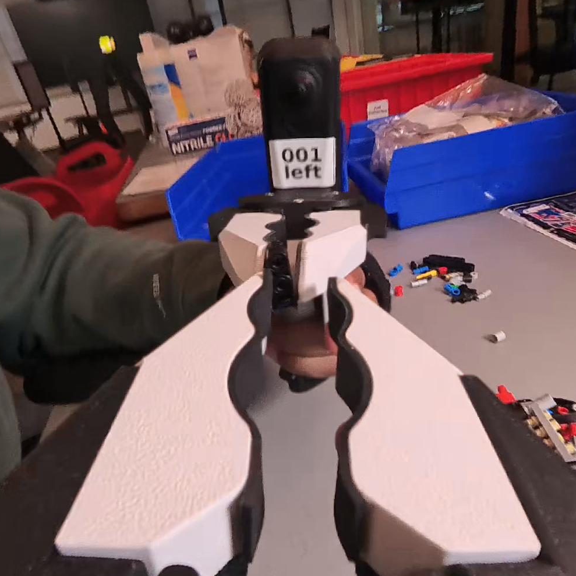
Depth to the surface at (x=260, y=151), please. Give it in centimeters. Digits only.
78.5
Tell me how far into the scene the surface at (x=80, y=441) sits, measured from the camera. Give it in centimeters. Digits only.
7.8
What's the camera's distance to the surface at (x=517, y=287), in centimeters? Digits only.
42.9
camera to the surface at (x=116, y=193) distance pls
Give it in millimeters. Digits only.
950
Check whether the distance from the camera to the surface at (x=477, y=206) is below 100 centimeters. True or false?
true
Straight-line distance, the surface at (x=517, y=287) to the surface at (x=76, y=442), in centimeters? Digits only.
43.0
